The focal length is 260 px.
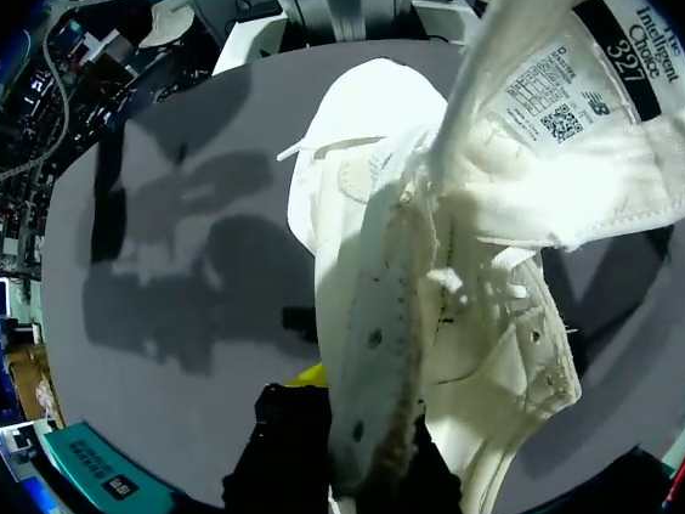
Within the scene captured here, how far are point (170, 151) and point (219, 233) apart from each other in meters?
0.156

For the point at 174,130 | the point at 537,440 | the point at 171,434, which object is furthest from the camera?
the point at 174,130

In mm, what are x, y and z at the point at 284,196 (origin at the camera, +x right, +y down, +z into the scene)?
(-52, -54, 222)

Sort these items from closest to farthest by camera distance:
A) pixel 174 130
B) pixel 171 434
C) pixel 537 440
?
pixel 537 440, pixel 171 434, pixel 174 130

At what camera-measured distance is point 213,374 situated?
0.213 meters

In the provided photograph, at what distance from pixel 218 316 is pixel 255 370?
61 millimetres

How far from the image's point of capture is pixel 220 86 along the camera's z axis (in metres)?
0.258

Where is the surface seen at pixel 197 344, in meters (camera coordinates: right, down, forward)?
(-0.147, 0.086, 0.219)

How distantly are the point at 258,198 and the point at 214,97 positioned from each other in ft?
0.588

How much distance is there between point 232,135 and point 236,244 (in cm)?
12.5

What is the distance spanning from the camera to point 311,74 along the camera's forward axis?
237 mm

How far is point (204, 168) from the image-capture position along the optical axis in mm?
242

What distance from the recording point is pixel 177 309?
0.745ft

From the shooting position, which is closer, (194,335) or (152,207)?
(194,335)

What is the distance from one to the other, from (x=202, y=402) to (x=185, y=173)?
0.254 meters

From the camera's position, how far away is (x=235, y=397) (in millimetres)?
207

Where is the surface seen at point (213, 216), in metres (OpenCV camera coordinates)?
(-0.129, -0.041, 0.232)

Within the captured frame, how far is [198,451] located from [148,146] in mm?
411

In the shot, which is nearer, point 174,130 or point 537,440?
point 537,440

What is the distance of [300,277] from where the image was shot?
0.692 feet

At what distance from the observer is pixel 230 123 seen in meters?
0.244

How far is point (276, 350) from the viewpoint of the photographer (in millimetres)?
206
